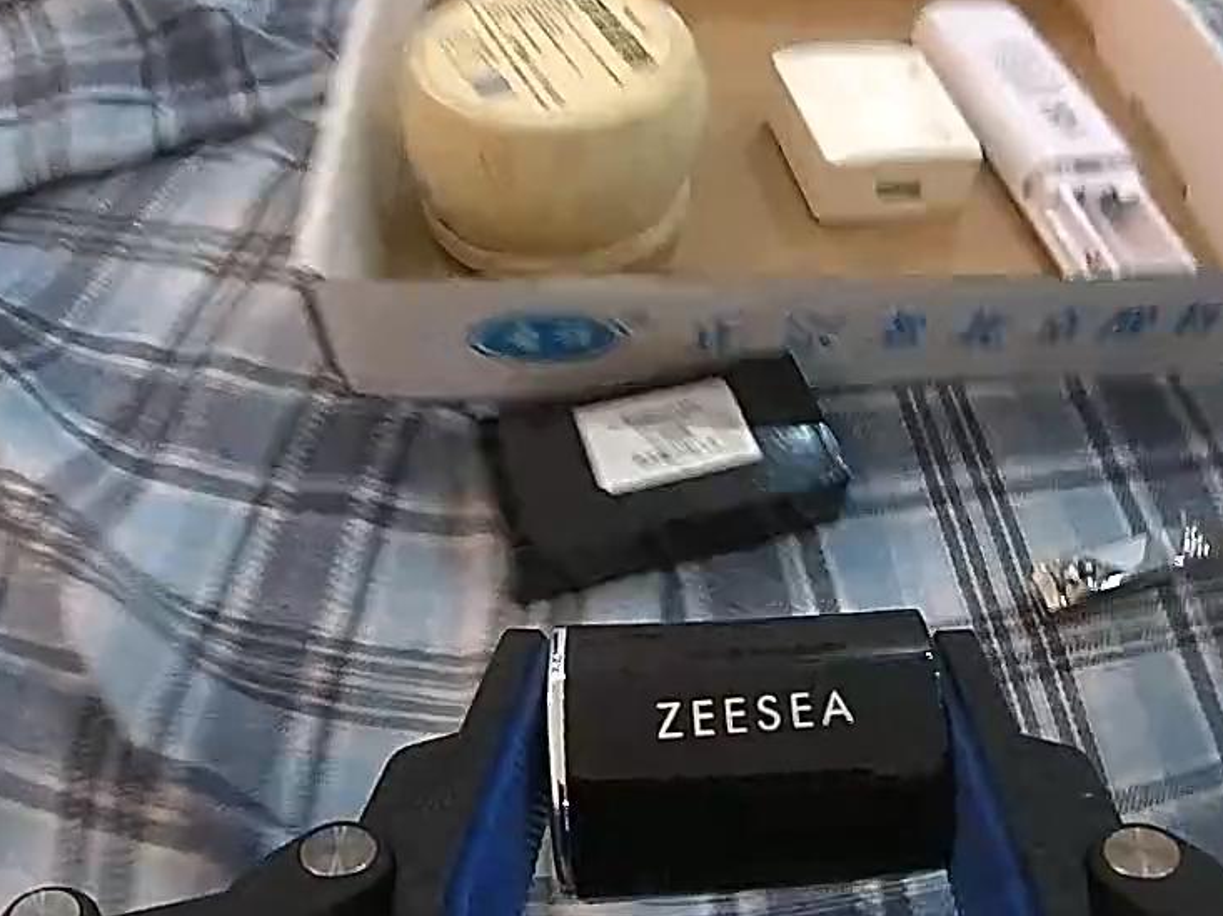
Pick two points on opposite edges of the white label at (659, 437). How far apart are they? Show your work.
Real span ≈ 3.1 cm
Edges: (586, 454), (744, 419)
Span in pixels = √((744 - 586)² + (454 - 419)²) = 162 px
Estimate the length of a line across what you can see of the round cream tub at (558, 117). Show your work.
Real span ≈ 6.8 cm
Edges: (402, 125), (704, 125)
Span in pixels = 704 - 402 = 302 px
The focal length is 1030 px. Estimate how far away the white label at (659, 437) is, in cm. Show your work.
Depth = focal length · real span / span in pixels = 1030 · 3.1 / 162 = 19.7 cm
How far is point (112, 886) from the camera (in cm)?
14.2
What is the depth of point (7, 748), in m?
0.149
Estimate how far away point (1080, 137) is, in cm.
27.1
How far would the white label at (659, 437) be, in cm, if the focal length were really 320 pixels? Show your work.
Depth = focal length · real span / span in pixels = 320 · 3.1 / 162 = 6.1 cm
